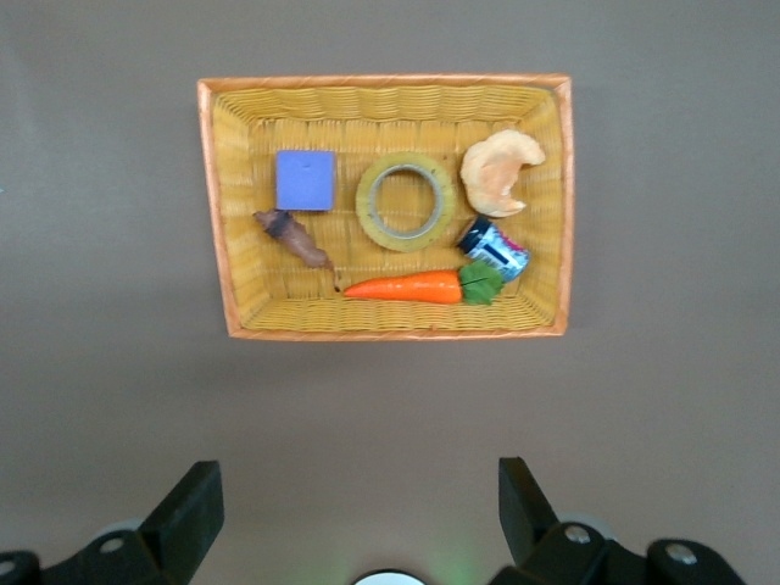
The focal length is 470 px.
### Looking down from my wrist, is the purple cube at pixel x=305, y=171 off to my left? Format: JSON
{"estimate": true}

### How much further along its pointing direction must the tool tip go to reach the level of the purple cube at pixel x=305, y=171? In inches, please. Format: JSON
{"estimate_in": 14.3}

